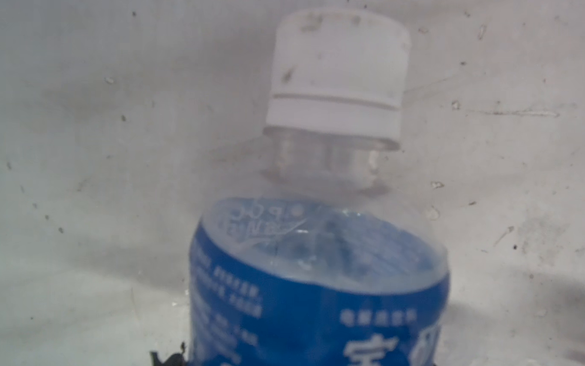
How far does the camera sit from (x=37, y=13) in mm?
92

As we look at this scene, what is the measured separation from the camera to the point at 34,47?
0.09 meters

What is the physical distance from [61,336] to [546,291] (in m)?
0.20

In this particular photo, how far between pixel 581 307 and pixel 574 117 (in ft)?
0.25

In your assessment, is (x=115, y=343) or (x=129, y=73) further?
(x=115, y=343)

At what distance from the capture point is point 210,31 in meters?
0.09

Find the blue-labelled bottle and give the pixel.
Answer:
[309, 275]

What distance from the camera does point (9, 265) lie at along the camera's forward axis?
10.8 cm

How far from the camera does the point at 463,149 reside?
10.2 cm

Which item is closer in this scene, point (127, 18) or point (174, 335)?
point (127, 18)

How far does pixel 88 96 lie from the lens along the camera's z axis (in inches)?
3.81

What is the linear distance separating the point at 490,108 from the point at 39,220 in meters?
0.16

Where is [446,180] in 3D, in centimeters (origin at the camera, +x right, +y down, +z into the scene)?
(5.6, -0.1, 10.4)

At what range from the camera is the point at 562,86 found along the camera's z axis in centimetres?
9.8

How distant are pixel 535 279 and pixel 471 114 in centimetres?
7.2

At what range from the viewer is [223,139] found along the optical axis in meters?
0.10

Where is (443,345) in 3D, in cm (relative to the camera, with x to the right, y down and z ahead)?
(6.6, 6.6, 11.9)
